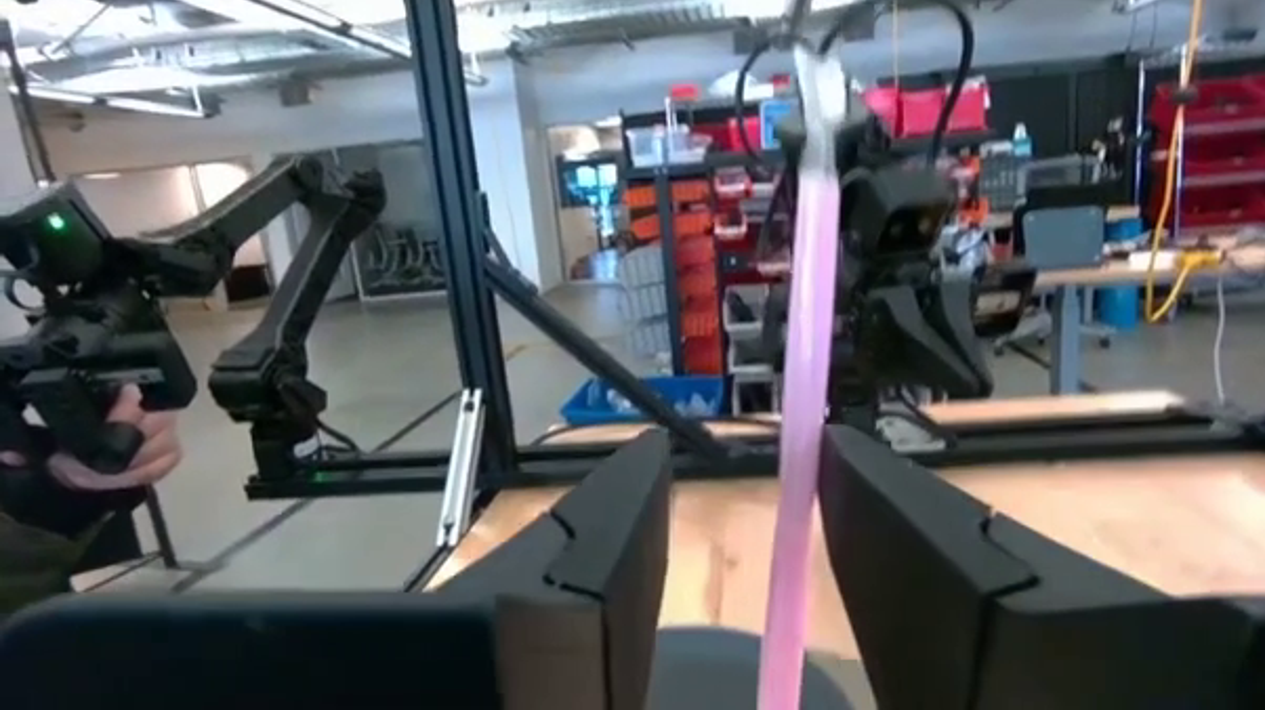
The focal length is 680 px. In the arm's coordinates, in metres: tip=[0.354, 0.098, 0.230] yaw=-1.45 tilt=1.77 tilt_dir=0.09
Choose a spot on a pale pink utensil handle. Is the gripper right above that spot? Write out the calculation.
Pale pink utensil handle: pixel (799, 377)
Where the gripper would land: below the picture
Gap right in the picture: about 0.011 m
Gap up in the picture: about 0.011 m
Picture right, in the arm's axes = (cos(yaw), sin(yaw)) = (cos(-1.45), sin(-1.45)) = (0.121, -0.993)
Picture up, in the arm's axes = (-sin(yaw), cos(yaw)) = (0.993, 0.121)
Move = gap right * picture right + gap up * picture up = 0.011 * (0.121, -0.993) + 0.011 * (0.993, 0.121) = (0.012, -0.010) m
New position = tip + move = (0.354, 0.098) + (0.012, -0.010) = (0.366, 0.088) m
Length of the move = sqrt(0.012^2 + (-0.010)^2) = 0.016 m
Lined up (within 0.02 m)? 0.016 < 0.02, so yes
